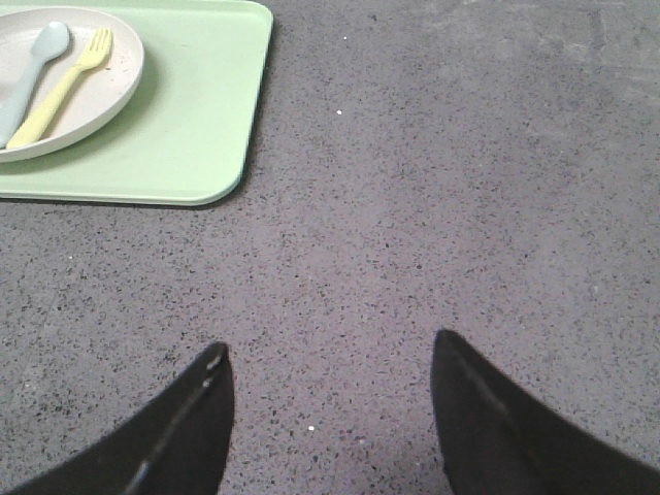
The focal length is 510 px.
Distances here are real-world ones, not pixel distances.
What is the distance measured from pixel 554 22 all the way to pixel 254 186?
35.9 centimetres

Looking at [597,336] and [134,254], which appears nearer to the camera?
[597,336]

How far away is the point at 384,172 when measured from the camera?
391 mm

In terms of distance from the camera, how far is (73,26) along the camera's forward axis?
482 mm

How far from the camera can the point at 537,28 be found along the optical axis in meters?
0.508

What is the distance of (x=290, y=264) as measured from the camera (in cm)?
34.1

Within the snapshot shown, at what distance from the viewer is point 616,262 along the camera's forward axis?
1.123 ft

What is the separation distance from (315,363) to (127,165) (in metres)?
0.216

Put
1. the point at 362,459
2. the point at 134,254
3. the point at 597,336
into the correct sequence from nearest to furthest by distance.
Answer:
1. the point at 362,459
2. the point at 597,336
3. the point at 134,254

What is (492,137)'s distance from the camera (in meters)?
0.414

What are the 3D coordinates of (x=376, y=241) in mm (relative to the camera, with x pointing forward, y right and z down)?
(352, 35, 4)

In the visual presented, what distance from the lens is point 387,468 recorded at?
0.265 metres

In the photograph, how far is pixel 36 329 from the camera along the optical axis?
12.28 inches

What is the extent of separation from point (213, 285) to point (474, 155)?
0.225 metres

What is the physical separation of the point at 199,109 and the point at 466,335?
0.927 feet

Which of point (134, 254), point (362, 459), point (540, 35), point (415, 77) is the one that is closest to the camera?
point (362, 459)

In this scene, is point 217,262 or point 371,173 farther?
point 371,173

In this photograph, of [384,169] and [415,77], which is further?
[415,77]

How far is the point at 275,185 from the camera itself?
0.383 m

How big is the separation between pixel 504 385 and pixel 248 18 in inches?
19.79

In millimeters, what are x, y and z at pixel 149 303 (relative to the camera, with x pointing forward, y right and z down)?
(323, -113, 43)

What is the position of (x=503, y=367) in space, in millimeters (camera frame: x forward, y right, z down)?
(298, 103, 77)

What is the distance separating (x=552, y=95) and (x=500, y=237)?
172mm
